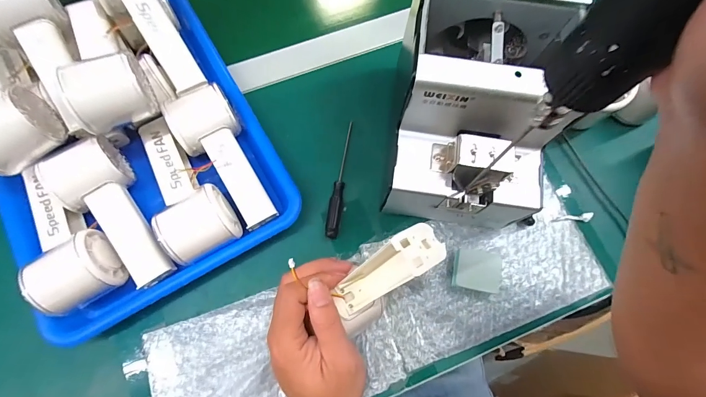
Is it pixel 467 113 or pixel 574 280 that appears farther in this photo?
pixel 574 280

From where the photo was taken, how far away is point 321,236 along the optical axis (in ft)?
1.17

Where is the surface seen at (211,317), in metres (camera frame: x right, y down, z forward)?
(-0.133, 0.113, 0.319)

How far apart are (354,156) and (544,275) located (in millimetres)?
228

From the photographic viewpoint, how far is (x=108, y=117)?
0.31 meters

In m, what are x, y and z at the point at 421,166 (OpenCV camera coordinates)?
(0.058, -0.027, 0.295)

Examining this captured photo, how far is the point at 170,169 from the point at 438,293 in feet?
0.93

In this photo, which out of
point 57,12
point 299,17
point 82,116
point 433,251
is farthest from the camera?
point 299,17

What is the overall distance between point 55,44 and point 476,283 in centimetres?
45.7

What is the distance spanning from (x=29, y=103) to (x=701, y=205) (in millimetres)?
450

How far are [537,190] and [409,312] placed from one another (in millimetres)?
158

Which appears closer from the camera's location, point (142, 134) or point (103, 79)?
point (103, 79)

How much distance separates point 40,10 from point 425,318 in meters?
0.45

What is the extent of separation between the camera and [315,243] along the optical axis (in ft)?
1.17

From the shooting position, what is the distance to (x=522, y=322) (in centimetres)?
32.9

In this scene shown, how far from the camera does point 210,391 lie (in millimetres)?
302

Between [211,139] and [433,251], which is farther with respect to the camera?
[211,139]

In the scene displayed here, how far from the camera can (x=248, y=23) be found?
1.869 ft

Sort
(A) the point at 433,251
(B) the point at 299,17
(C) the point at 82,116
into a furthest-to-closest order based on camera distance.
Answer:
(B) the point at 299,17
(C) the point at 82,116
(A) the point at 433,251

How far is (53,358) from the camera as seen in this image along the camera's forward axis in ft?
1.02

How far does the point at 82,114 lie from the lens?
281 millimetres

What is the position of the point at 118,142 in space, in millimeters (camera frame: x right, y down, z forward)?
(-246, -59, 357)

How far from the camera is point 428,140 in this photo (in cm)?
30.1
